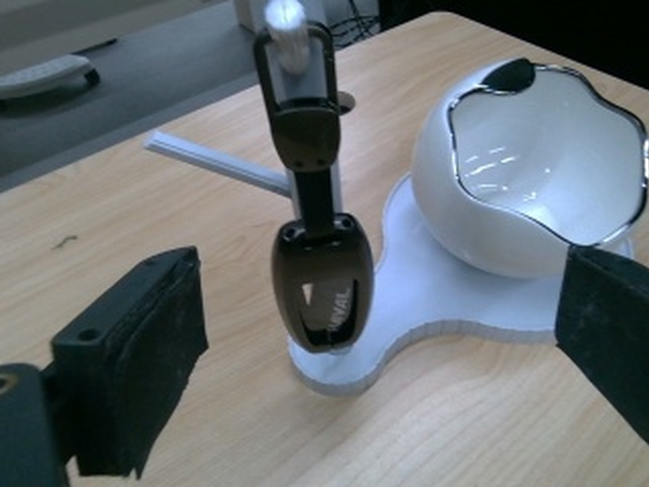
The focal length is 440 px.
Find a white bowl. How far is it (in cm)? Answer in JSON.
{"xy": [530, 153], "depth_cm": 30.4}
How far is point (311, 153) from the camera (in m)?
0.13
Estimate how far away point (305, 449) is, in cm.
23.4
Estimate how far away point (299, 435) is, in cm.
23.9
